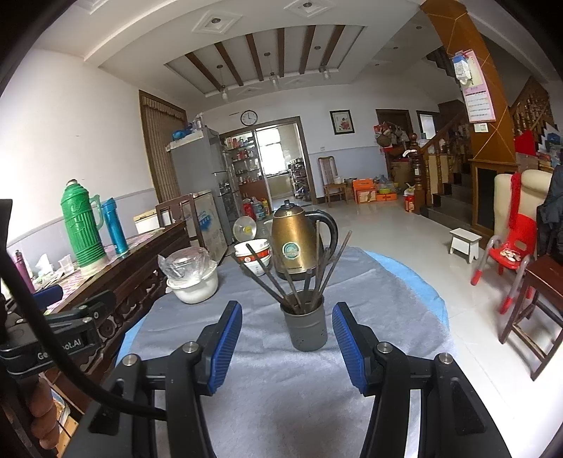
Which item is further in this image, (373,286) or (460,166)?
(460,166)

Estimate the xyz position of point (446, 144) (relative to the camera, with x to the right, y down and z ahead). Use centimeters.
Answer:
(232.2, -150.0, 220.7)

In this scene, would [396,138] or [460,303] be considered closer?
[460,303]

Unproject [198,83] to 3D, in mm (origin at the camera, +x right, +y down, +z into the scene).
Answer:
(-1437, -2752, 2610)

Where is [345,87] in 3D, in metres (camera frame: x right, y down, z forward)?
(1.323, -3.542, 3.673)

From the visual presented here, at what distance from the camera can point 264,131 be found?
4313 mm

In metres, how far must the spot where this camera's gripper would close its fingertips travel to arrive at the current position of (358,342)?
0.05

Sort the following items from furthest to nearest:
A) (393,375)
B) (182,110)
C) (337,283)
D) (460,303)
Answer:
(182,110), (460,303), (337,283), (393,375)

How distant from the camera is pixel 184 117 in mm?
3229

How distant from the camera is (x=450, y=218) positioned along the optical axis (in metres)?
1.99

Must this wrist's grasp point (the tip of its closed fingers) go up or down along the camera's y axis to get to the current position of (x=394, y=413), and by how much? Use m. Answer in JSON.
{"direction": "down", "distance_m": 0.017}

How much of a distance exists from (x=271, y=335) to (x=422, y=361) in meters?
0.41

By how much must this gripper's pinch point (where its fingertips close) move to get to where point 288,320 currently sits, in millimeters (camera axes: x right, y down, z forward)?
(5, 88, 237)

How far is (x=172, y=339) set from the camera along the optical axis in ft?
1.55

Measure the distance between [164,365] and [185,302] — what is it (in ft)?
2.12

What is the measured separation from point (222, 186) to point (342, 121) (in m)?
3.01

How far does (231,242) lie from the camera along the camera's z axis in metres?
3.09

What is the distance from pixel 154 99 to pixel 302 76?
8.905 feet

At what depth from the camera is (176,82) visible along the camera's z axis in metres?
2.27

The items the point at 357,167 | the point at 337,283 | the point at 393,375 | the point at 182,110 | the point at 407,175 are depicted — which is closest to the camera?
the point at 393,375

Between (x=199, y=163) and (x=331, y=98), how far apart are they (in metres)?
3.21

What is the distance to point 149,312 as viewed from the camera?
23.97 inches

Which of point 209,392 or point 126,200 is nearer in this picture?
point 209,392

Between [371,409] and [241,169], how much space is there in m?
4.81

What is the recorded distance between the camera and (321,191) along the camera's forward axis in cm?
457.3

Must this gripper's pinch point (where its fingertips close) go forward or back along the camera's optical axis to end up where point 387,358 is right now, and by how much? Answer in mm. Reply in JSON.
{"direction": "back", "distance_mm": 57}

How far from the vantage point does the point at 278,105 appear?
391.5cm
